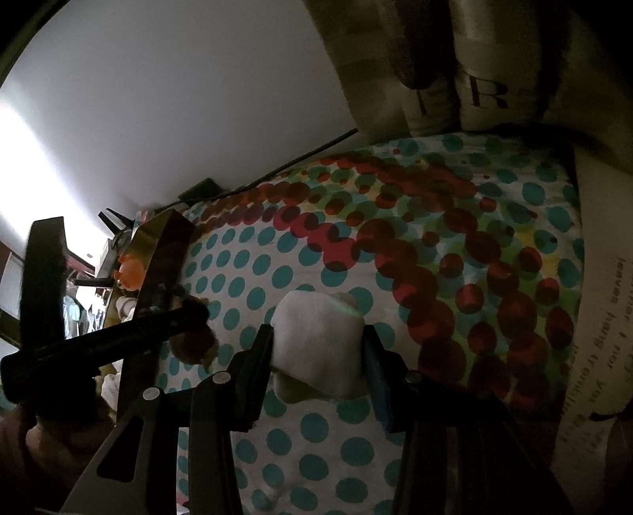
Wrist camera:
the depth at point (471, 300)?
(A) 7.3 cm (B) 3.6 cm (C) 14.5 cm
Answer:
(C)
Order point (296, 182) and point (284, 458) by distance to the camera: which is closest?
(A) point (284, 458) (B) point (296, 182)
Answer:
(A)
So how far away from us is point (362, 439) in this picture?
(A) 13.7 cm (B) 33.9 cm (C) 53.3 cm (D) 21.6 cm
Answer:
(A)
